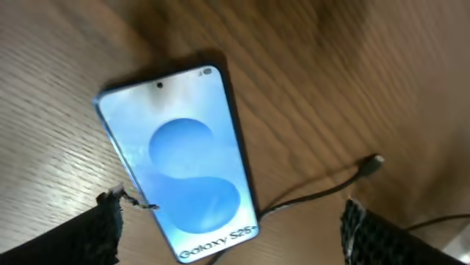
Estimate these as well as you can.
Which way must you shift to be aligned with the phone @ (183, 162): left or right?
left
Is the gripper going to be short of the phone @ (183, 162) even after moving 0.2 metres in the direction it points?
no
